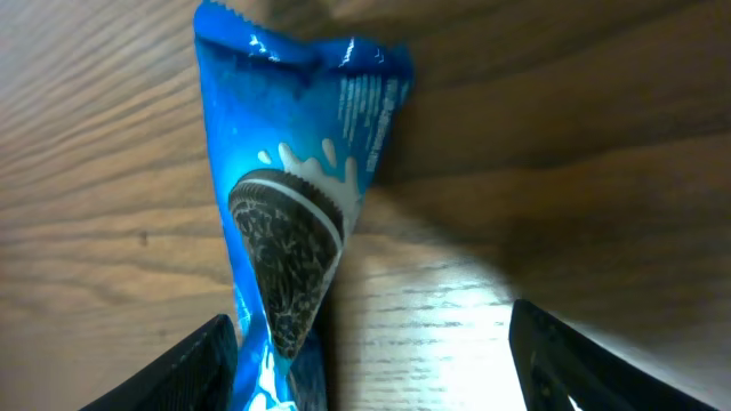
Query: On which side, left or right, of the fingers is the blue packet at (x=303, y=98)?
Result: left
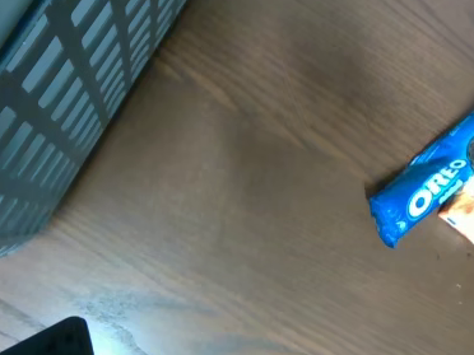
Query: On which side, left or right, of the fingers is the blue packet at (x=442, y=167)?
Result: right
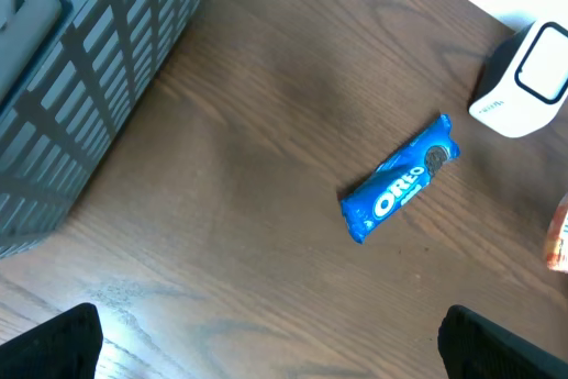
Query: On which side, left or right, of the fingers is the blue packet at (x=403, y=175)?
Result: right
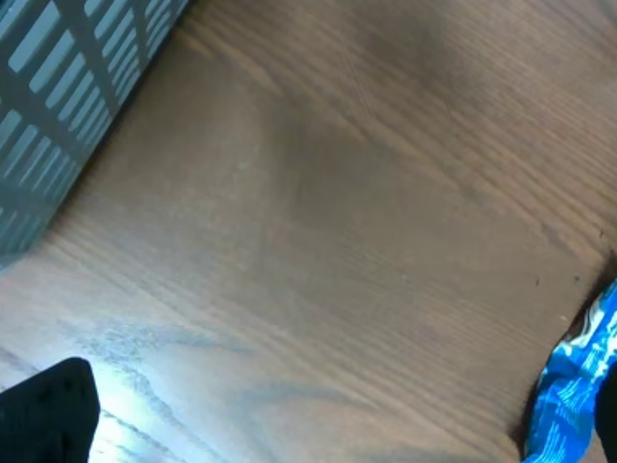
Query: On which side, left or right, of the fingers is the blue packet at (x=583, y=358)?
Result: right
